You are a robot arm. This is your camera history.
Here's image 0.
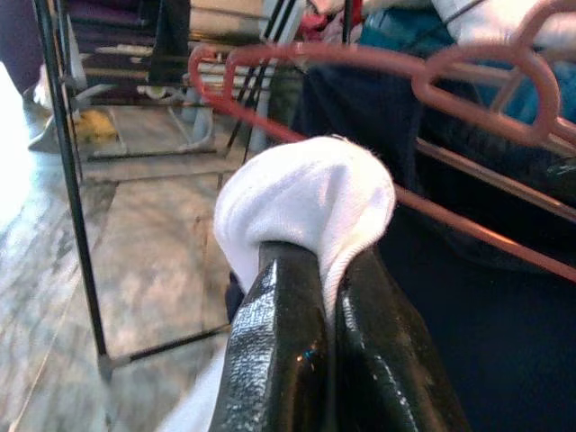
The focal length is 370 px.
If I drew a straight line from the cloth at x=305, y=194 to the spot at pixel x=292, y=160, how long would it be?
0.3 inches
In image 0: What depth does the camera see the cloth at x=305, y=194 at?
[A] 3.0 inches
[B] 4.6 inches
[A] 3.0 inches
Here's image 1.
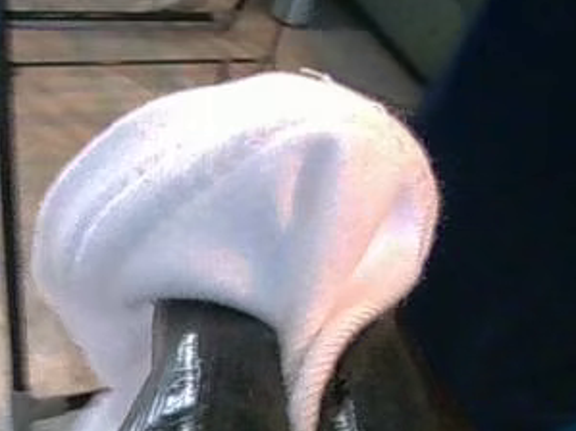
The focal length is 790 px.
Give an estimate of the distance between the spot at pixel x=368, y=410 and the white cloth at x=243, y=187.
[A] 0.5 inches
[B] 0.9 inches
[B] 0.9 inches
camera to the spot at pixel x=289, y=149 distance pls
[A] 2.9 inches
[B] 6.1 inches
[A] 2.9 inches
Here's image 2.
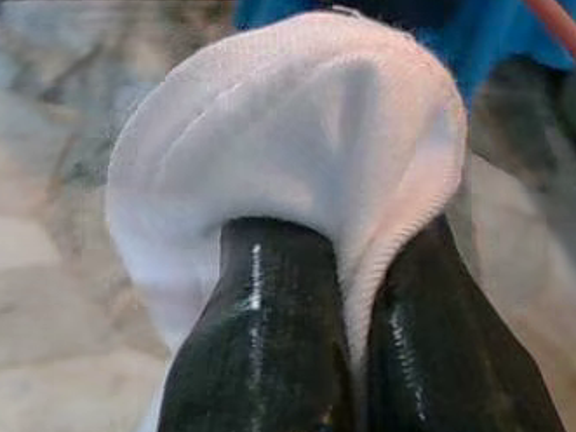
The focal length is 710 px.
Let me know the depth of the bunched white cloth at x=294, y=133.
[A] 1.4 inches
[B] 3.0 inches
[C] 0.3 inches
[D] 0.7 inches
[B] 3.0 inches
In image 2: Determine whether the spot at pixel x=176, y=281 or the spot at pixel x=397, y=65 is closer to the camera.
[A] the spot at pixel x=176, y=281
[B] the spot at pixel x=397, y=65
[B] the spot at pixel x=397, y=65
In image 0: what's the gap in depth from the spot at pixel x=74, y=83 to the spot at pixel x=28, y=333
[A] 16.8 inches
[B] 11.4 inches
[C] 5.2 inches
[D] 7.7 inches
[D] 7.7 inches
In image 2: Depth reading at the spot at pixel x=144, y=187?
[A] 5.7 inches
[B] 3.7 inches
[B] 3.7 inches
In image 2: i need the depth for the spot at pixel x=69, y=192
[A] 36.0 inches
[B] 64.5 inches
[A] 36.0 inches
